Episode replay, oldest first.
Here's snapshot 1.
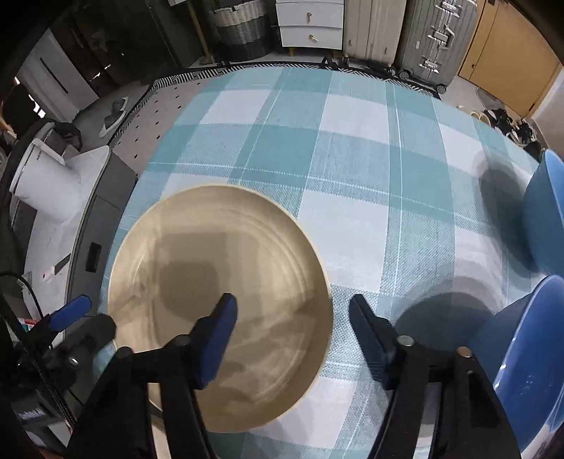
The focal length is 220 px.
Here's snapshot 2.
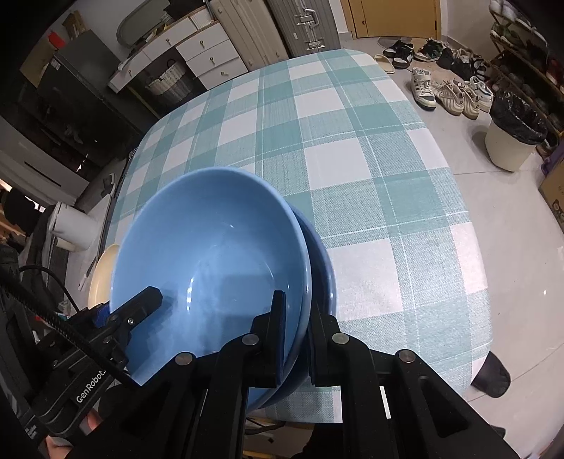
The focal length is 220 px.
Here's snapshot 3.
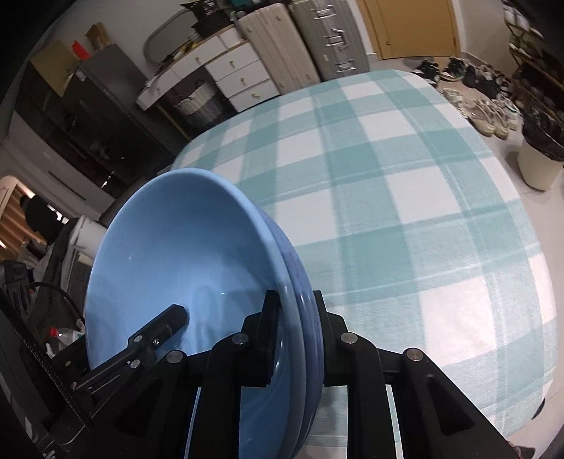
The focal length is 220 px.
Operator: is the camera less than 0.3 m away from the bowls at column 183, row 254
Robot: yes
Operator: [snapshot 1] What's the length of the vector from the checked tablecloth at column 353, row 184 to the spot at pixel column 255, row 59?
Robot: 1.390 m
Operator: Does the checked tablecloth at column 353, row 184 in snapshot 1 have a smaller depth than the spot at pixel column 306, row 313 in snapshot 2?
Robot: no
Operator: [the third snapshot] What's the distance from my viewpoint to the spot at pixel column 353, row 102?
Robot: 0.340 m
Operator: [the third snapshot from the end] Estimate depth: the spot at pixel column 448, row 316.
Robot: 0.145 m
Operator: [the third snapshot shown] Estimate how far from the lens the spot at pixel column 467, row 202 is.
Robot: 0.186 m
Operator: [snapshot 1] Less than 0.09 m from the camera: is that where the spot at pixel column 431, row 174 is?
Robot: no
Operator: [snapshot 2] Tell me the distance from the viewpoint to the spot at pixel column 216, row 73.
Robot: 1.103 m
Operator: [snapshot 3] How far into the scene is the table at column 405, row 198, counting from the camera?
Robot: 0.222 m
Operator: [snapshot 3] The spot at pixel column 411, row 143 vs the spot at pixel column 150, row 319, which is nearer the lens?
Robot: the spot at pixel column 150, row 319
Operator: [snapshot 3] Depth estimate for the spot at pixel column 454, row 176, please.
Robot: 0.204 m
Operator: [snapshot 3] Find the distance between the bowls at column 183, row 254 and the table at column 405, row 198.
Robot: 0.234 m
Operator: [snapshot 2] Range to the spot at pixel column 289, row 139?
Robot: 0.295 m
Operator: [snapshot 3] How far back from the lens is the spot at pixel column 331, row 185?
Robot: 0.272 m
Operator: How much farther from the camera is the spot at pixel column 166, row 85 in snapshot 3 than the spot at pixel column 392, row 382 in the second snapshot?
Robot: 0.980 m
